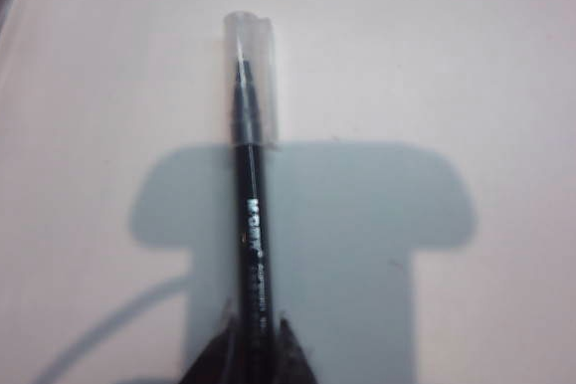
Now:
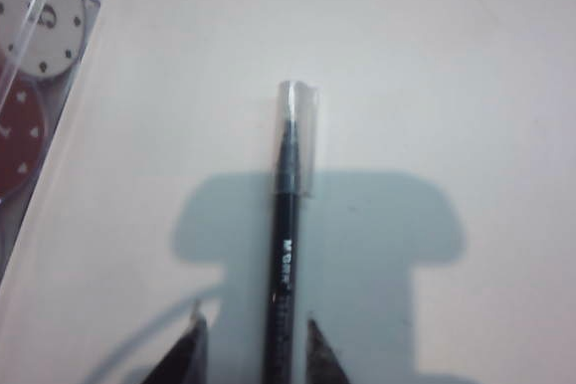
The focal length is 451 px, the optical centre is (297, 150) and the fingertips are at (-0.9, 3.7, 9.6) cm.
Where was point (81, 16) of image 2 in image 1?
out of view
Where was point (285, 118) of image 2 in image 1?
[235, 59]
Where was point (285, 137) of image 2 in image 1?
[237, 81]
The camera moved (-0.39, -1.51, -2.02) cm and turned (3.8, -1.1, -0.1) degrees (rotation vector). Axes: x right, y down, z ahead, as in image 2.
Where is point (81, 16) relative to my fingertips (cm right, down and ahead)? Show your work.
Match in image 1: out of view, so can't triangulate
Estimated depth ≈ 15.8 cm
Right of the camera = (x − centre x) × depth / focal length = (81 − 297) × 15.8 / 451 = -7.6 cm
Down from the camera = (y − centre y) × depth / focal length = (16 − 150) × 15.8 / 451 = -4.7 cm
From the fingertips = (right, down, depth) − fingertips = (-7.6, -4.7, 15.8) − (-0.9, 3.7, 9.6) = (-6.7, -8.4, 6.2) cm
Between the fingers? no
